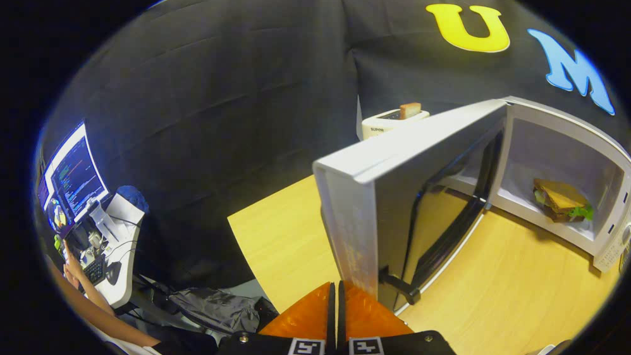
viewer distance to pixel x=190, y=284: 87.5cm
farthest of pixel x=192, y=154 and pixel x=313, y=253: pixel x=192, y=154
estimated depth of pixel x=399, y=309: 19.8cm
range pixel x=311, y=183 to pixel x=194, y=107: 57.7cm
